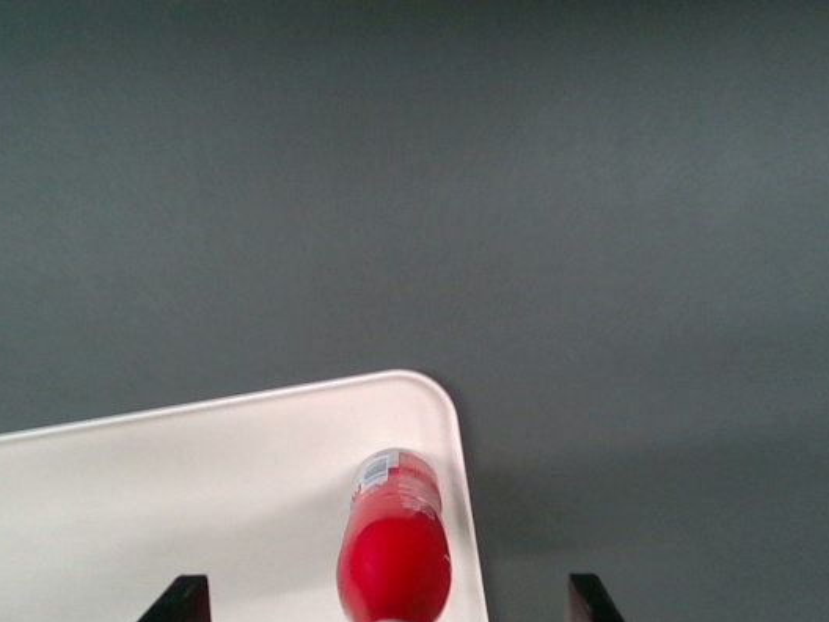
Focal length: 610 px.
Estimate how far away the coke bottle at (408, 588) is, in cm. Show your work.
Physical size ≈ 4.7 cm
Endpoints: (338, 588), (449, 588)
Size in the image = 449 − 338 = 111 px
Depth = focal length × physical size ÷ size in the image = 610 × 4.7 ÷ 111 = 25.8 cm
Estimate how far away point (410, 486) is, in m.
0.318
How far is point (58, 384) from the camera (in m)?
0.357
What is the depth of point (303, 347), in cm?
36.3
